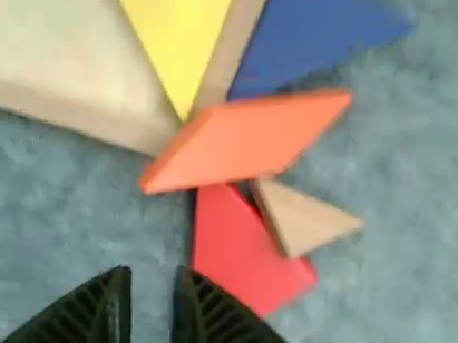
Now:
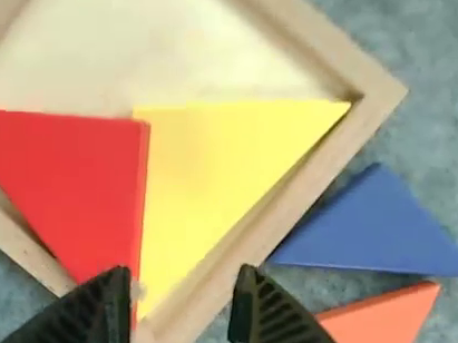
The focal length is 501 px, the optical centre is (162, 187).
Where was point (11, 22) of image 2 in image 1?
out of view
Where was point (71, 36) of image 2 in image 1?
out of view
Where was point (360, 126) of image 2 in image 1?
out of view
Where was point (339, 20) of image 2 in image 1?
out of view
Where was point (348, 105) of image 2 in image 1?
out of view
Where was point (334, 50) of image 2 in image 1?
out of view
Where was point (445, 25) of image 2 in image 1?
out of view
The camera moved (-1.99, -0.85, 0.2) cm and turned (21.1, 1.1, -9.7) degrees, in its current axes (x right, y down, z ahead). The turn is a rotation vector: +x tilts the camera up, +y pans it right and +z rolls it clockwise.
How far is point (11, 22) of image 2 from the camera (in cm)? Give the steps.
Match in image 1: out of view, so can't triangulate
Depth ~ 16.2 cm
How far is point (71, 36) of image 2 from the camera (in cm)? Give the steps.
Match in image 1: out of view, so can't triangulate
Depth ~ 16.4 cm
